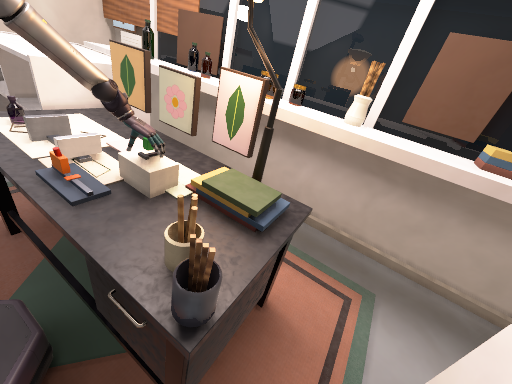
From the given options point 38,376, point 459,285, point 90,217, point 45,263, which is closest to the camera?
point 90,217

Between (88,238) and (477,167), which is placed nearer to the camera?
(88,238)

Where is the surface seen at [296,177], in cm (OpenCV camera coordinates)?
(41.5, -14.9, 229.6)

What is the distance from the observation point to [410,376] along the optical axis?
4.217 feet

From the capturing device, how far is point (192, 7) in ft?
6.988

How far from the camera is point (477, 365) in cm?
67.8

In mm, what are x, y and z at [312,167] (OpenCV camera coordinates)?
(547, -237, 2170)

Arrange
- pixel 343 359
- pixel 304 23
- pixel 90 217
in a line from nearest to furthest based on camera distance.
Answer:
pixel 90 217 → pixel 343 359 → pixel 304 23

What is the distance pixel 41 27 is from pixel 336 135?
3.937ft

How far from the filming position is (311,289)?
1629 mm

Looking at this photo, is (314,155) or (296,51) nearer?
(296,51)

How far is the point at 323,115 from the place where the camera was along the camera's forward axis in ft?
4.850

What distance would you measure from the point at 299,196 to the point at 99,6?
335.8 centimetres

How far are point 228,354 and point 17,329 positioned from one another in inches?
35.12

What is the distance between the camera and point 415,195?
5.878ft

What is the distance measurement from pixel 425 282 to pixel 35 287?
9.032 ft

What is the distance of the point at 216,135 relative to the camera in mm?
1233

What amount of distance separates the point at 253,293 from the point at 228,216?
13.58 inches

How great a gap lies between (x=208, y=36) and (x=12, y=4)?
1.962 m

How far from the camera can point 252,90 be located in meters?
1.032

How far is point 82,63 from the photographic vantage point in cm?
63.6

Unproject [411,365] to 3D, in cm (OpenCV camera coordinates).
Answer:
(92.9, 103.7, 134.0)
